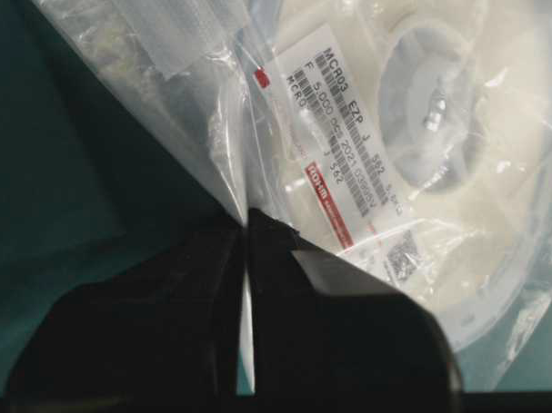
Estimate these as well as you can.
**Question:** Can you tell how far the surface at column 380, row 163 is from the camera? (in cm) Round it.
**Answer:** 19 centimeters

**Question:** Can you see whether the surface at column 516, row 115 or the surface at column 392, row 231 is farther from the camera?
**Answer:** The surface at column 516, row 115

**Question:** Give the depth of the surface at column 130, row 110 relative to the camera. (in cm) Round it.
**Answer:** 16 centimeters

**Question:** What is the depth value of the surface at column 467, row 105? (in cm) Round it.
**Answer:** 21 centimeters

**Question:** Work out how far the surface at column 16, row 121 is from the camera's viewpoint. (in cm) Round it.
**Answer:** 13 centimeters

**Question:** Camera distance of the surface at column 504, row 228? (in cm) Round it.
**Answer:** 24 centimeters

